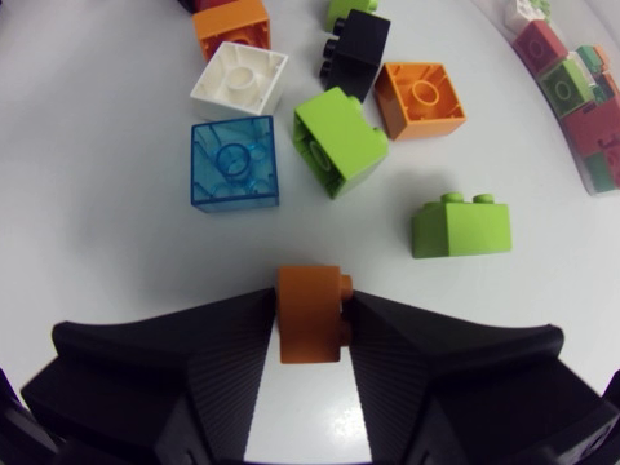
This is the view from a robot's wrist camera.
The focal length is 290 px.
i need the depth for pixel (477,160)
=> Roughly 13.2 centimeters
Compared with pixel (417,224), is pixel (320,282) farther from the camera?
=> No
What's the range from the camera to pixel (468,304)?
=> Roughly 12.3 centimeters
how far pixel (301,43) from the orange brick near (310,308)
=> Roughly 13.0 centimeters
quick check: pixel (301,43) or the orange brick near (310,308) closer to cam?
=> The orange brick near (310,308)
